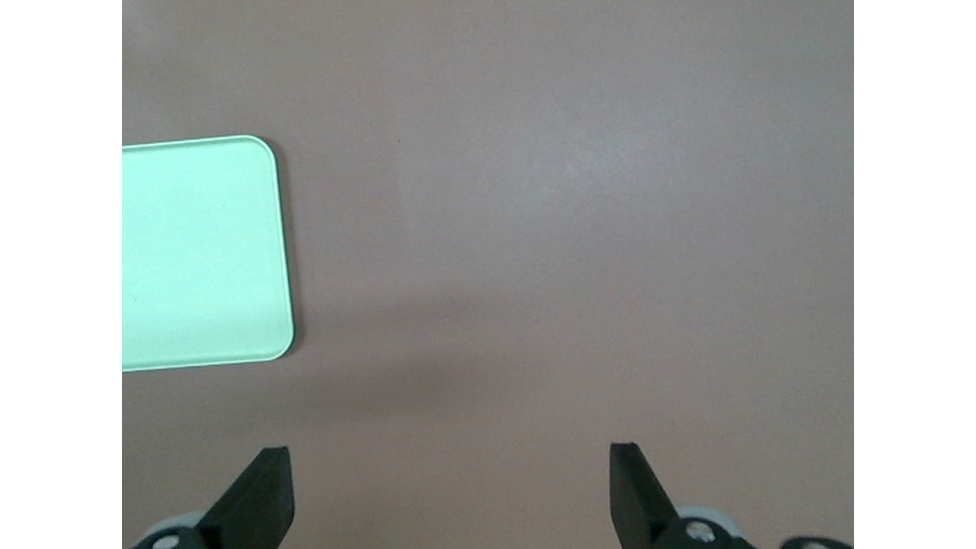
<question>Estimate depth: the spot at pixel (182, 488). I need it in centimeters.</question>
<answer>~67.1 centimeters</answer>
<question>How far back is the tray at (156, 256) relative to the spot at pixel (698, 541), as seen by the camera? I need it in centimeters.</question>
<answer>~53.5 centimeters</answer>
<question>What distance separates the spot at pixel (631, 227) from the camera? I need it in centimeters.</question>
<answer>~62.5 centimeters</answer>
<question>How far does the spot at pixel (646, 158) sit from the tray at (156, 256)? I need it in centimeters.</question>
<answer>~58.8 centimeters</answer>
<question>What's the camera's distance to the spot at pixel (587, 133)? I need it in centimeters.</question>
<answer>~61.5 centimeters</answer>
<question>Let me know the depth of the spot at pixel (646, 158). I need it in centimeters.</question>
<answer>~61.7 centimeters</answer>
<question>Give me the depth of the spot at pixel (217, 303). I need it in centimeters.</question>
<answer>~64.2 centimeters</answer>
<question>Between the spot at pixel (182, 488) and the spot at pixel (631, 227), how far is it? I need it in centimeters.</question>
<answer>~63.2 centimeters</answer>
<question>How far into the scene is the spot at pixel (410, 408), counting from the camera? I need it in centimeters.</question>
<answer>~65.4 centimeters</answer>
